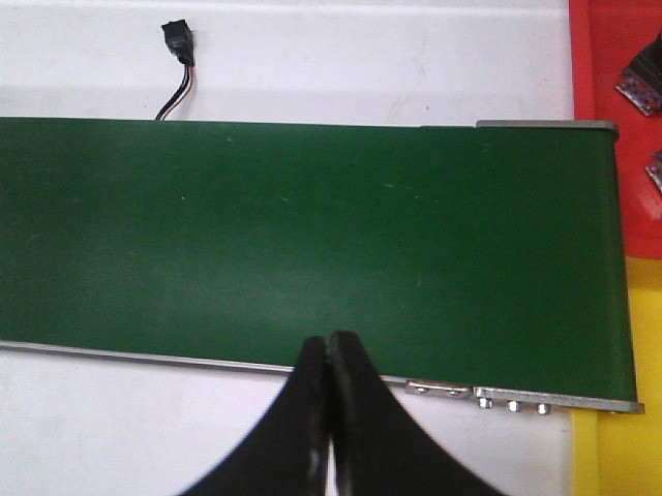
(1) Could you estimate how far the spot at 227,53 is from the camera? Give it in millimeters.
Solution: 433
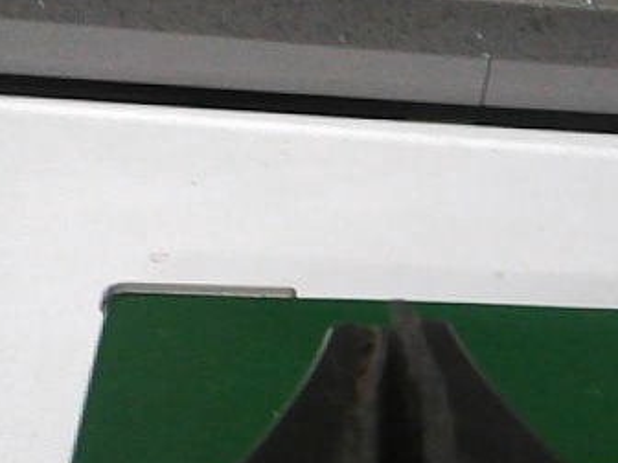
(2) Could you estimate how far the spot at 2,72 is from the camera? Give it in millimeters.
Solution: 564
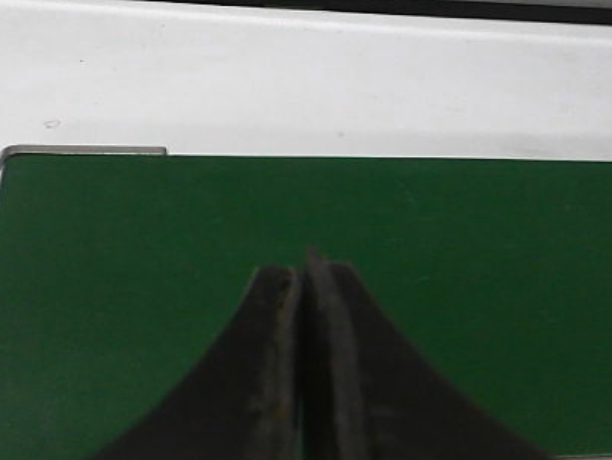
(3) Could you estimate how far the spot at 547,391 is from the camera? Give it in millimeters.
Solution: 328
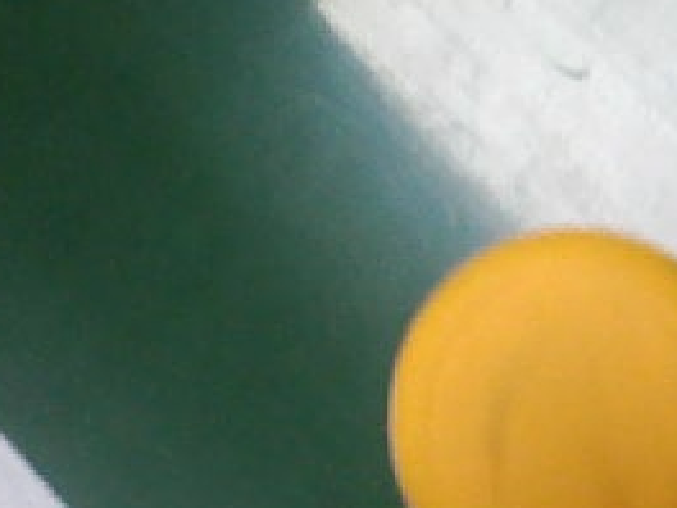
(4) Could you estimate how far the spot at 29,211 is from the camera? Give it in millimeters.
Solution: 229
